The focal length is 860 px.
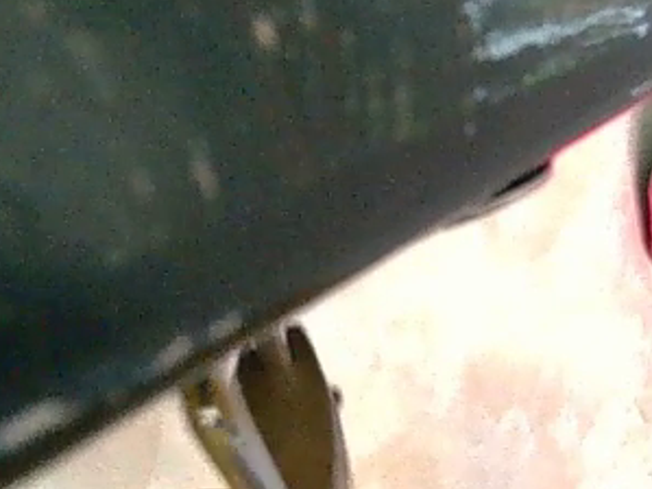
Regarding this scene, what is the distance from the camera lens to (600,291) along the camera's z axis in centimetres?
28.9

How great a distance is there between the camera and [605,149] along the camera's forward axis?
0.928 feet

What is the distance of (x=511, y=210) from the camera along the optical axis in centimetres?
23.0

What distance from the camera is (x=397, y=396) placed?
0.192m

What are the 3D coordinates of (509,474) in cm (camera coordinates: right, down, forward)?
(5.2, 6.5, 24.1)

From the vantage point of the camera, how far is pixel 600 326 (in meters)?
0.291

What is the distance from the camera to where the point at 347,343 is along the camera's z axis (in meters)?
0.177

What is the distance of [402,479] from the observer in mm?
197

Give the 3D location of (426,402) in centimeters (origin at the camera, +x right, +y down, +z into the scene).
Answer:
(2.4, 3.7, 20.2)

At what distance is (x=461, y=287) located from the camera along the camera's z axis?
0.212m

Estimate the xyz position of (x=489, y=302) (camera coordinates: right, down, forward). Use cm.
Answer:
(4.3, 1.5, 22.5)

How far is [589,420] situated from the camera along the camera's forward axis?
290 millimetres

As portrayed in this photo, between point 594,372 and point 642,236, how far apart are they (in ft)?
0.202
